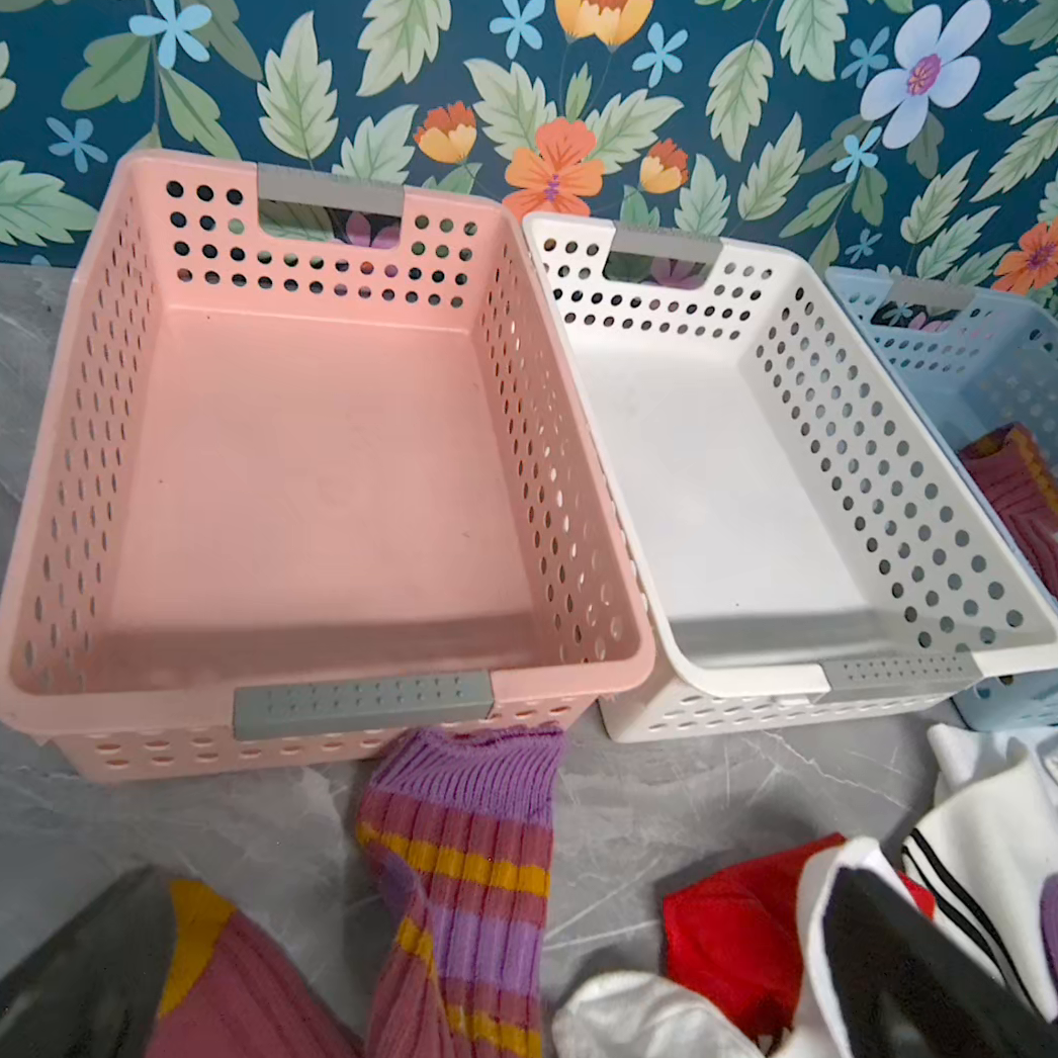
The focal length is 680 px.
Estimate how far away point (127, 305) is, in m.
0.334
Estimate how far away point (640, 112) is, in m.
0.448
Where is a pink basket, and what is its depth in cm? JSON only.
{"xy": [318, 550], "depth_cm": 32.9}
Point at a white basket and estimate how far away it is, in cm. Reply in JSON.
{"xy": [838, 584], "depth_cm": 41.0}
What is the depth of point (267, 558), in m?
0.319
